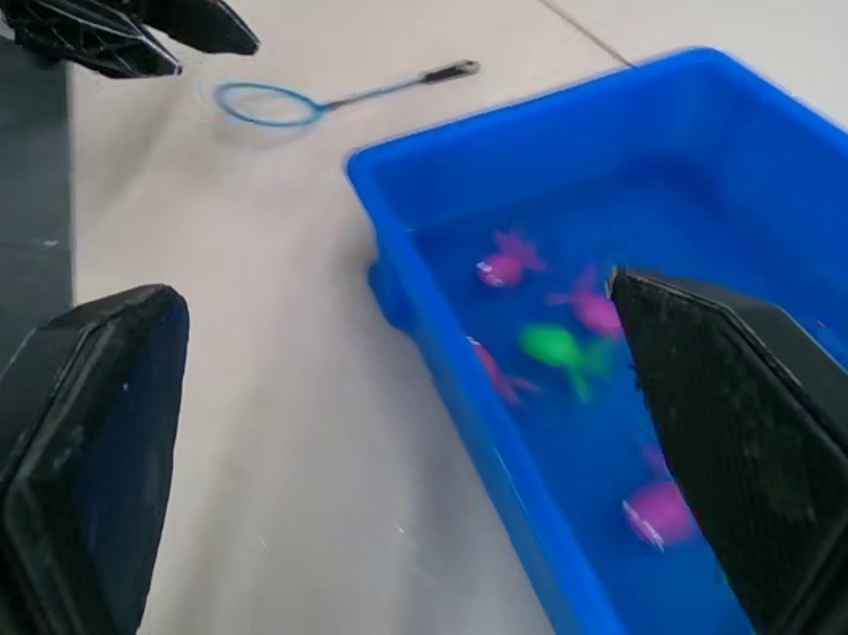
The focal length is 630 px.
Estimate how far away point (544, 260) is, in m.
0.304
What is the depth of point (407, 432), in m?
0.275
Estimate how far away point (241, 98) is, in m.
0.475
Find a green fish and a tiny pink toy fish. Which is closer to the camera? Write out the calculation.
Green fish: at (550, 345), depth ≈ 26.6 cm
Tiny pink toy fish: at (504, 266), depth ≈ 30.0 cm
Depths: 26.6 < 30.0
Closer to the camera: green fish
